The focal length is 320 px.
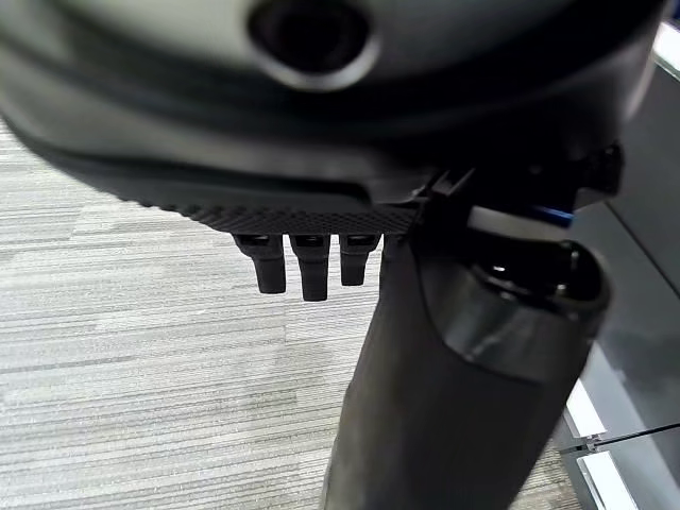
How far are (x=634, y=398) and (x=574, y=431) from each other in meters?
0.120

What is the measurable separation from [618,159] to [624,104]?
11 millimetres

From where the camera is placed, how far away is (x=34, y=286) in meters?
0.692

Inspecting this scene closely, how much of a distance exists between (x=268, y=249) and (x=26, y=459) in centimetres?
73.1

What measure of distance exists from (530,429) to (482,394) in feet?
0.042

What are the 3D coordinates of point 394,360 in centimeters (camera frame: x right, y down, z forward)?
(0.9, 2.1, 7.4)

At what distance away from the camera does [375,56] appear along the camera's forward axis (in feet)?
0.154

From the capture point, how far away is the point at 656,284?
0.655 metres

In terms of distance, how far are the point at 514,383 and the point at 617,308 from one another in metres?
0.729

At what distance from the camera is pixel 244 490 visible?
0.543m

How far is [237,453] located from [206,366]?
17.5cm

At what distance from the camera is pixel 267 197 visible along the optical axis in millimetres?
63

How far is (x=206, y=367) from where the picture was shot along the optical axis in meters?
0.645

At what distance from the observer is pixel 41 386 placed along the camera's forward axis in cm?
58.7

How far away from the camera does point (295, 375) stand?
0.653 meters

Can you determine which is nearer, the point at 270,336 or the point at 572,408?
the point at 572,408

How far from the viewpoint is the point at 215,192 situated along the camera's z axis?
6.2 cm

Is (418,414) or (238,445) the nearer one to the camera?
(418,414)

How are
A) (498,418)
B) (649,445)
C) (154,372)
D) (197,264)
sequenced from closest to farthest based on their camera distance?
(498,418) → (649,445) → (154,372) → (197,264)

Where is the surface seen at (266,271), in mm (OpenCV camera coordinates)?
(-40, 2, 144)

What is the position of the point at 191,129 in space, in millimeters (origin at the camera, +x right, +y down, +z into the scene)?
(-26, -22, 52)

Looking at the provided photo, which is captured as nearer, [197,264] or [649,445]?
[649,445]

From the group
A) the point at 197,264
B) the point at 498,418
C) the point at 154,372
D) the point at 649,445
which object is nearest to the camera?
the point at 498,418
